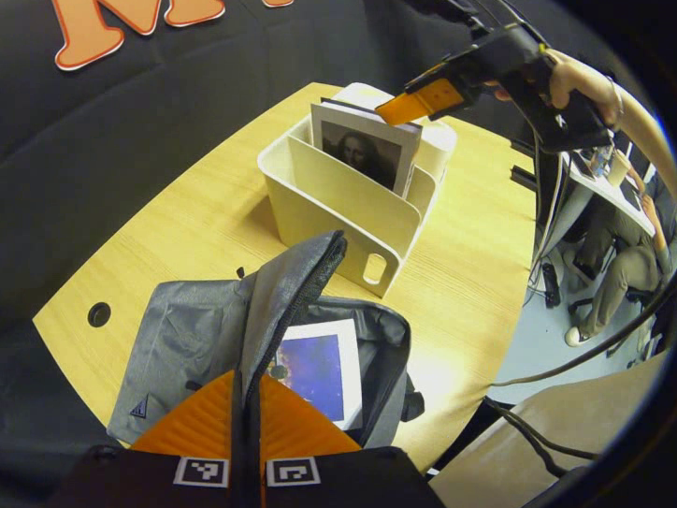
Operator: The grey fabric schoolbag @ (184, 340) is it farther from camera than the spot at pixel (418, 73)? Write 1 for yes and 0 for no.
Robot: 0
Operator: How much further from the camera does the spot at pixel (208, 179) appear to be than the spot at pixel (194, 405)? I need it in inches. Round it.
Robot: Around 20 inches deeper.
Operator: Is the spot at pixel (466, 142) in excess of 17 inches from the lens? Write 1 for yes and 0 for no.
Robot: 1
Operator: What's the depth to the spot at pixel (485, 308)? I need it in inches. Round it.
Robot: About 20 inches from the camera.
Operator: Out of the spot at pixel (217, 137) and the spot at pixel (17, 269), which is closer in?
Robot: The spot at pixel (17, 269) is closer.
